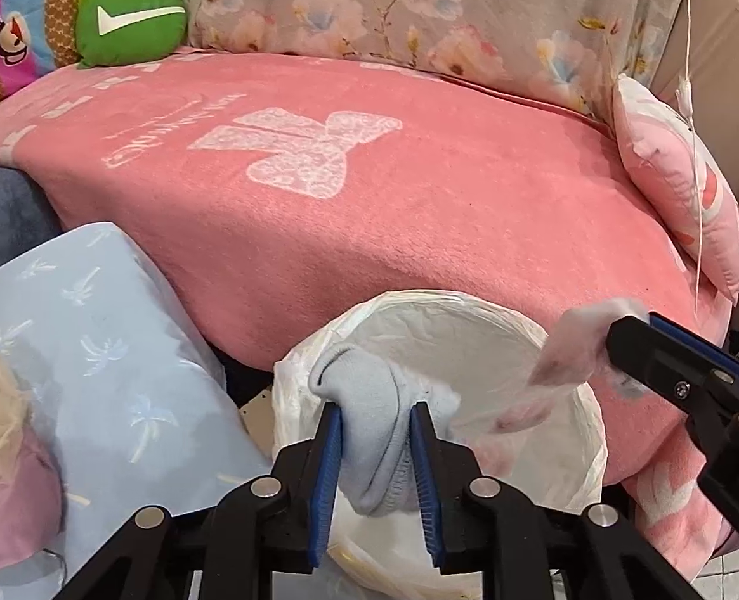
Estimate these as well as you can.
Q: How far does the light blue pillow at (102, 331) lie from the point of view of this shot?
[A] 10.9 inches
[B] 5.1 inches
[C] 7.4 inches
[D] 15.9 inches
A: A
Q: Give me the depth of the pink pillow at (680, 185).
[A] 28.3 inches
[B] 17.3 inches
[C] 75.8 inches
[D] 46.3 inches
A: B
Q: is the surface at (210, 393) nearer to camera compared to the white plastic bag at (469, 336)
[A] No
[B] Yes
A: B
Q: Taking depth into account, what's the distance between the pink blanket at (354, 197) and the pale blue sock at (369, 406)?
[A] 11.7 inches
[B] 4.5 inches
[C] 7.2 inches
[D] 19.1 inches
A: A
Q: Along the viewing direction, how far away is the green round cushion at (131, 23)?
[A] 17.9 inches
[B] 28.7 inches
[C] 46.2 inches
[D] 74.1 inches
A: B
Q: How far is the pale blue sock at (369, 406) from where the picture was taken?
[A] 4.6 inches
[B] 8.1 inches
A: A
